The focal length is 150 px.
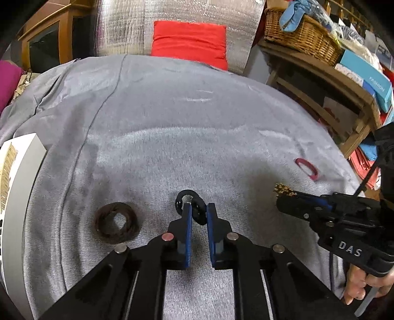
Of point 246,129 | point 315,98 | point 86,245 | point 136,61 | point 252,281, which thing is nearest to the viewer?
point 252,281

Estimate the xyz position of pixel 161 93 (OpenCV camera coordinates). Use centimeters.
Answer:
(-8.2, -17.7, 31.8)

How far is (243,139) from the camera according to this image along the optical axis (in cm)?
23.4

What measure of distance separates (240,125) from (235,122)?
0.021 meters

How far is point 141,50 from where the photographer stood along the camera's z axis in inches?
26.02

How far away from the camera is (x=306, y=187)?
180 millimetres

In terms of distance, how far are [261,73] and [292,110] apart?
29.56 inches

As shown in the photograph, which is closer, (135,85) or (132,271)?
(132,271)

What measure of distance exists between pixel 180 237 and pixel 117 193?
0.350ft

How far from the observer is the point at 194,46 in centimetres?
56.7

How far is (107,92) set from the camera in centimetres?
31.5

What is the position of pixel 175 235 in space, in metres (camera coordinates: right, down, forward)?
(-0.012, 0.039, 0.083)

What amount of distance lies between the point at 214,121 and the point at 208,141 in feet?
0.196

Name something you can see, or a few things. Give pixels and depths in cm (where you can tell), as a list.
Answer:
- wicker basket (303, 35)
- red cushion (190, 41): 56.0 cm
- grey cloth (197, 123): 24.6 cm
- white jewelry box (22, 172)
- dark brown braided ring (116, 223)

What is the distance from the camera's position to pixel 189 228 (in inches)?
3.51

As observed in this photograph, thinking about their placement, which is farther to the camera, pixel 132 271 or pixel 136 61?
pixel 136 61

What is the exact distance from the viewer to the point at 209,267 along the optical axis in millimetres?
115

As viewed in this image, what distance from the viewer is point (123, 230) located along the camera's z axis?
116 millimetres
